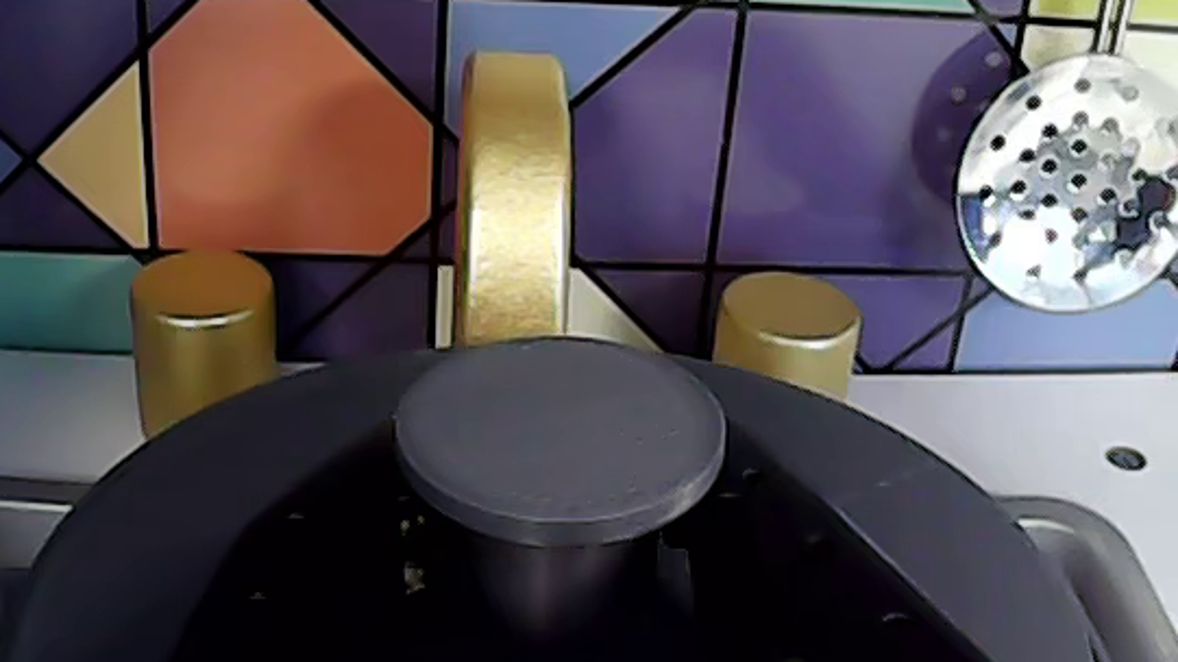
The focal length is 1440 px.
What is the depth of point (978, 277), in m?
0.306
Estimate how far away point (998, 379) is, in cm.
31.5
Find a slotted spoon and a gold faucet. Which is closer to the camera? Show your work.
Slotted spoon: at (1072, 179), depth ≈ 27.7 cm
Gold faucet: at (512, 201), depth ≈ 20.4 cm
Depths: 20.4 < 27.7
Answer: gold faucet
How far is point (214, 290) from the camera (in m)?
0.271
